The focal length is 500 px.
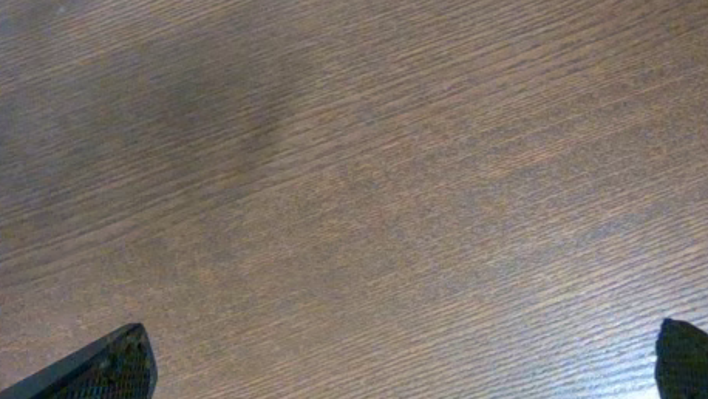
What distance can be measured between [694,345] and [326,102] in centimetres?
21.7

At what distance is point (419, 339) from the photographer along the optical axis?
9.93 inches

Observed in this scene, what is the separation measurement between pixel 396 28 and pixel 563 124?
10.3 cm

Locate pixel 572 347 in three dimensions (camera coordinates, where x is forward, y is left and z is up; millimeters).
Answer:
(243, -108, -73)

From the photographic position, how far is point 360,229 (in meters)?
0.261

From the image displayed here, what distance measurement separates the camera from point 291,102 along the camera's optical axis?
27.2 centimetres

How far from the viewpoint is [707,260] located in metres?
0.239

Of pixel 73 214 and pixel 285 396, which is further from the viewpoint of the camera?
pixel 73 214

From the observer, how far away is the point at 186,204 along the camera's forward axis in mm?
274

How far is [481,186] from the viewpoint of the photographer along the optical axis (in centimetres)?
25.5

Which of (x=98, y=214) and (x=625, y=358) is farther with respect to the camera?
(x=98, y=214)

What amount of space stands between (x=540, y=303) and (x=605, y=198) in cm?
6.3

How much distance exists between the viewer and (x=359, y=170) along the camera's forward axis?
264 mm

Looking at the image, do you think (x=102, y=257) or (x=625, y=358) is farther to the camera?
(x=102, y=257)

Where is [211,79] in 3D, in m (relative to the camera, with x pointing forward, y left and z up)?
(0.279, 0.078, 0.066)

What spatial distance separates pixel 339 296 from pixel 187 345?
0.266 ft

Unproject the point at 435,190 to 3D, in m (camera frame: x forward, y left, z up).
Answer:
(0.258, -0.042, 0.005)

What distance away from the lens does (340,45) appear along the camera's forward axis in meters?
0.272

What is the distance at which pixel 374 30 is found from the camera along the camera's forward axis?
27.0 cm

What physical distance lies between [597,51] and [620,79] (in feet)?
0.063

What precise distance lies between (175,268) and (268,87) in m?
0.107
